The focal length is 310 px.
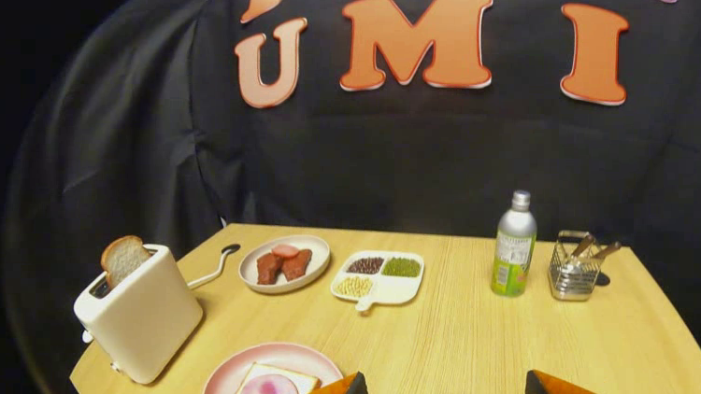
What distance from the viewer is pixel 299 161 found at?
935 mm

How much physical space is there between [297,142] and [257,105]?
0.739ft

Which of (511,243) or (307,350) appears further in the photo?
(511,243)

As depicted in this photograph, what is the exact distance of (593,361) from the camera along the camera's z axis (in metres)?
0.24

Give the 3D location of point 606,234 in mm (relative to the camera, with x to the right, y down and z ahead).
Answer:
(638, 84, 575)

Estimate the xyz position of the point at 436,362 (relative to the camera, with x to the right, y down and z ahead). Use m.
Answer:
(0.098, 0.243, 0.327)

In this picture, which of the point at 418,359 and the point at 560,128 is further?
the point at 560,128

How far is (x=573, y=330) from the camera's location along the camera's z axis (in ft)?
1.02

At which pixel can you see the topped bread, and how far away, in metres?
[266, 392], 0.287 metres

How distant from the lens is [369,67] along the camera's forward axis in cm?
72.0

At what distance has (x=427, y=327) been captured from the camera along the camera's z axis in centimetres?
39.7

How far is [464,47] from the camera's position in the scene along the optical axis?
600 mm

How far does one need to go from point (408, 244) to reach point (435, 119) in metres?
0.34

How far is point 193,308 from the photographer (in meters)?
0.47

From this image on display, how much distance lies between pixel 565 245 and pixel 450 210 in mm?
330

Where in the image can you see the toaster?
[142, 316]

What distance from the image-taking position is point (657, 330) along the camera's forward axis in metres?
0.24

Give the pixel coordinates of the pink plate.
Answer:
[224, 383]

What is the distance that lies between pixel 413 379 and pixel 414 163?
1.897 feet

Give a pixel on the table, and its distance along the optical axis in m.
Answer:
(636,325), 0.272 m

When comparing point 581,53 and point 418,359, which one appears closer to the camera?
point 418,359
